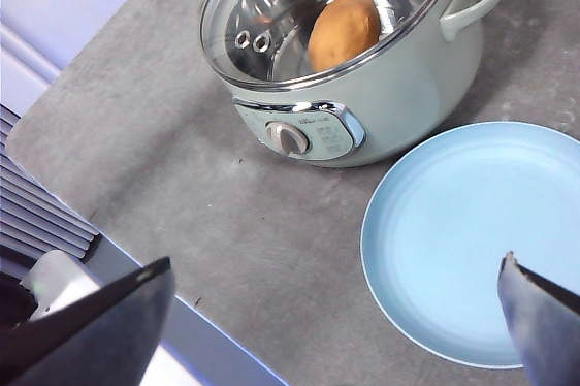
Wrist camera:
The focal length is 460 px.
**I'm trying to figure out which is farther from the gripper's fingertips, the potato or the lid. Which is it? Format: JSON**
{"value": "lid"}

**To bring the potato to the plate seen at (485, 191), is the motion to the right or to the left in the image? Format: JSON**
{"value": "right"}

**Will moving the gripper forward by 60 centimeters overshoot the plate seen at (485, 191) at the fingertips? Format: JSON**
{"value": true}

**To head to the potato, should the plate seen at (485, 191) move down or up in the image? Format: JSON**
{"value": "up"}

